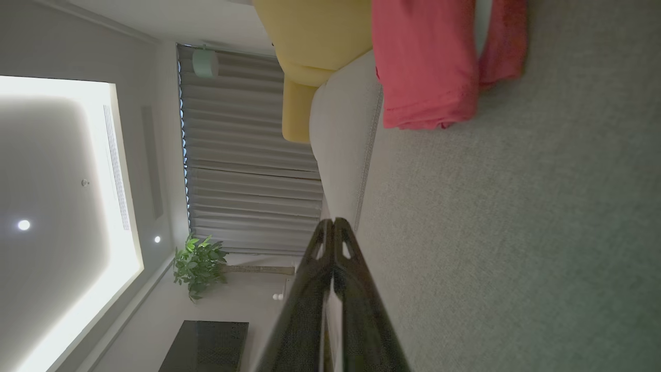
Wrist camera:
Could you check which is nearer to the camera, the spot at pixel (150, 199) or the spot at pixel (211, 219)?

The spot at pixel (150, 199) sits closer.

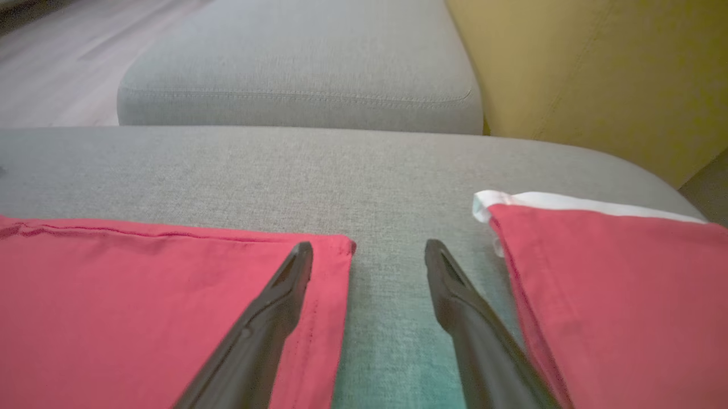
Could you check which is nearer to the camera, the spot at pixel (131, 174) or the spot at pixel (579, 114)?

The spot at pixel (131, 174) sits closer.

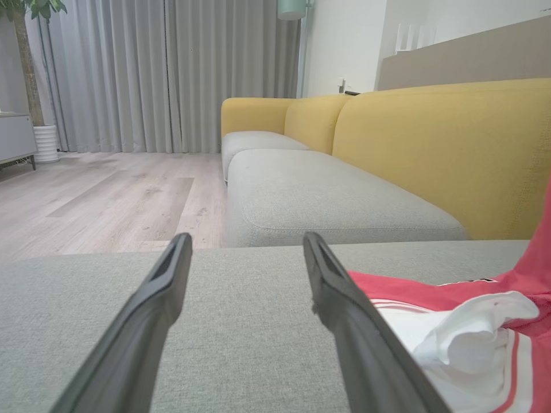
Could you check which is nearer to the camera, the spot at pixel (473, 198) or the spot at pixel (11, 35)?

The spot at pixel (473, 198) sits closer.

